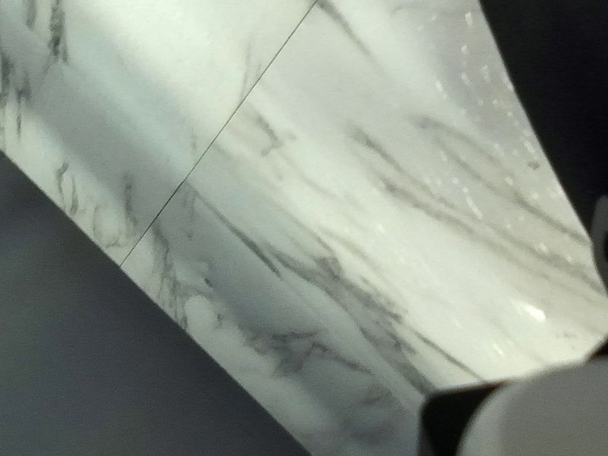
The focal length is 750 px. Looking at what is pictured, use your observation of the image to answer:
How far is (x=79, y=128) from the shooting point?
0.453 metres

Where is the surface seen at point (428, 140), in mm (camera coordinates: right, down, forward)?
(48, -34, 286)

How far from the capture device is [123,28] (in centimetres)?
36.2

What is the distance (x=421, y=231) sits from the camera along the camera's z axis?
0.324 m

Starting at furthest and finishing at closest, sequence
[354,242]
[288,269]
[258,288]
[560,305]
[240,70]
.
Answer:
[258,288], [288,269], [354,242], [240,70], [560,305]

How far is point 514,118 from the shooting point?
0.254 metres

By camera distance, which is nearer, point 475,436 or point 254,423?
point 475,436

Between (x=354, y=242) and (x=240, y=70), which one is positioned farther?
(x=354, y=242)

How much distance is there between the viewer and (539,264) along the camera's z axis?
0.959 feet

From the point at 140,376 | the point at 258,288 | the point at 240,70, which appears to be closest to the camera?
the point at 240,70

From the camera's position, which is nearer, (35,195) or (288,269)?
(288,269)

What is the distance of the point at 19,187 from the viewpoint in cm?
57.1

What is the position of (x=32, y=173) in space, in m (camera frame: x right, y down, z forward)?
(-0.189, -0.039, 0.539)

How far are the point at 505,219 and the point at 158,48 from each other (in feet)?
0.591

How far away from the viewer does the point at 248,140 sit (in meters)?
0.358

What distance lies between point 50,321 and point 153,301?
0.232 ft

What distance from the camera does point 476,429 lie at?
0.075 m

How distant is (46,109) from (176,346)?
0.202m

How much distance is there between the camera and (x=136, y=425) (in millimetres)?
547

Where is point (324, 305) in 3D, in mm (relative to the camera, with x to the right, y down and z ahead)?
(12, 43, 414)

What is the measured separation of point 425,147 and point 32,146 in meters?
0.319

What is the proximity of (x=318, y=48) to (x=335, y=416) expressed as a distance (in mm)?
284

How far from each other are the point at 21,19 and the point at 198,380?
0.939ft
